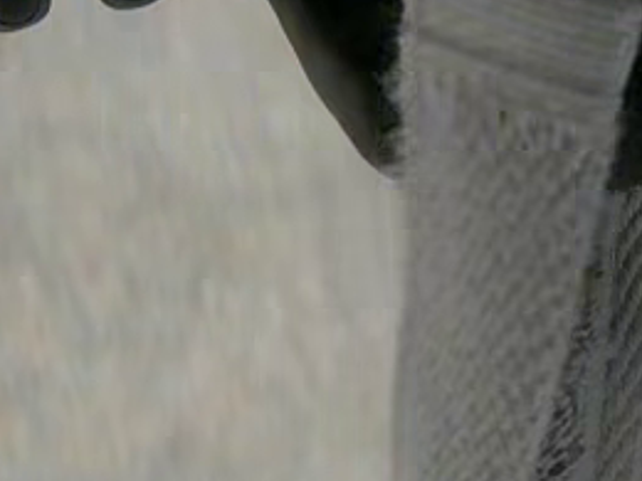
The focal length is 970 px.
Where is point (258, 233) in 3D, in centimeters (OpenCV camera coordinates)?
(-4.1, -0.4, 65.8)

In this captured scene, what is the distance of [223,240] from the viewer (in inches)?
25.67

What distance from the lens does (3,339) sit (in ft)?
2.027

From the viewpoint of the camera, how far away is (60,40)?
0.621 m

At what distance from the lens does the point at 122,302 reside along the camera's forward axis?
0.636 m

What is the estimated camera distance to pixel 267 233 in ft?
2.163

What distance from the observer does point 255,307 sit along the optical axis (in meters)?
0.659

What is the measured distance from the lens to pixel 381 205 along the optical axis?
26.84 inches

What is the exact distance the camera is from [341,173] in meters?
0.672

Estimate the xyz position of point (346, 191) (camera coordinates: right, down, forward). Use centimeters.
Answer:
(1.9, -3.4, 67.3)

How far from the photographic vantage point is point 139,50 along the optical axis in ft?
2.079

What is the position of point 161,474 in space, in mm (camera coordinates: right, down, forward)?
(-104, 155, 647)
